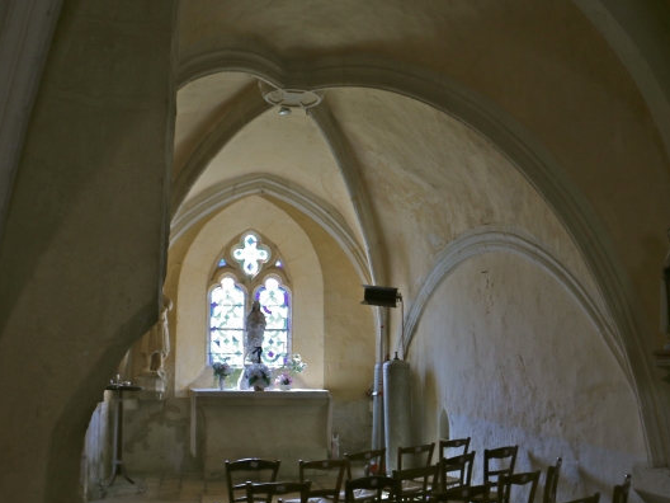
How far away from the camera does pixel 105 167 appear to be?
3.43 meters

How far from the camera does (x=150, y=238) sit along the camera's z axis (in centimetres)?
340

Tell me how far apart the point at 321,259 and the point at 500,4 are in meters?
7.84

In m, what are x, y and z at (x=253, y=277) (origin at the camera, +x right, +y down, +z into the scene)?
(-1.33, 0.42, 13.52)

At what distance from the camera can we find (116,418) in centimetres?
1071

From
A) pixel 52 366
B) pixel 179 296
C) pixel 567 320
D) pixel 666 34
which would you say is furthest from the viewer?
pixel 179 296

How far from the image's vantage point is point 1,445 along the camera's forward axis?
10.8 ft

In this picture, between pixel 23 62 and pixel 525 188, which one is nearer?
pixel 23 62

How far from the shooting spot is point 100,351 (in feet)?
10.9

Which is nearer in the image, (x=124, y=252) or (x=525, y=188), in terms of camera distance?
(x=124, y=252)

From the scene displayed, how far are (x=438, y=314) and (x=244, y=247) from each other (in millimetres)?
4609

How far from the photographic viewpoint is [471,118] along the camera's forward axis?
697 centimetres

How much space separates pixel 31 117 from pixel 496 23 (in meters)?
3.81

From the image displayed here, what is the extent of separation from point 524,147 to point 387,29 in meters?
1.55

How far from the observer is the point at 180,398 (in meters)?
12.5

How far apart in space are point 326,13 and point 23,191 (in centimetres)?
408

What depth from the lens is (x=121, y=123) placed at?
3458 millimetres

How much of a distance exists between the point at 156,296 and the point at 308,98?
17.3 ft

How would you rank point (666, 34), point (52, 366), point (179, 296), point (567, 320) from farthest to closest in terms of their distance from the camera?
1. point (179, 296)
2. point (567, 320)
3. point (666, 34)
4. point (52, 366)

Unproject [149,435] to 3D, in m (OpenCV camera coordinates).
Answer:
(-2.72, 2.69, 12.24)

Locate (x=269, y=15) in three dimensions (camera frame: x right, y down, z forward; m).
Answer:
(-0.54, -1.94, 6.87)

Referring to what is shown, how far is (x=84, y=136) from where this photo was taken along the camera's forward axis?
3452mm

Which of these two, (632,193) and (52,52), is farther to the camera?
(632,193)
